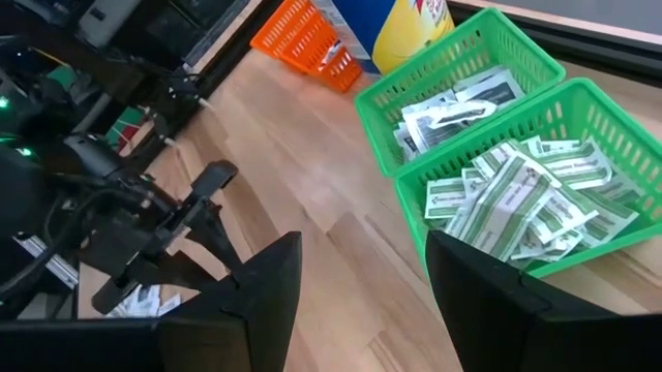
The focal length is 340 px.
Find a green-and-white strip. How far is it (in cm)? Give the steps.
Pixel: (515, 195)
Endpoints: (482, 191), (528, 223)
Size in pixels = √((528 − 482)² + (223 − 191)²) = 56 px
Actual size ≈ 3.5 cm
Distance = focal length × actual size ÷ size in pixels = 340 × 3.5 ÷ 56 = 21.2 cm
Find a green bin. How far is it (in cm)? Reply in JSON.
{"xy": [486, 42], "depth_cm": 31.9}
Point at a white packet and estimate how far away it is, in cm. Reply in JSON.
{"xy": [447, 195], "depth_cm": 26.2}
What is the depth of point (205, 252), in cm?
46.4
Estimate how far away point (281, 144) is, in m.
0.479
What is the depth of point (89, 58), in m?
0.542
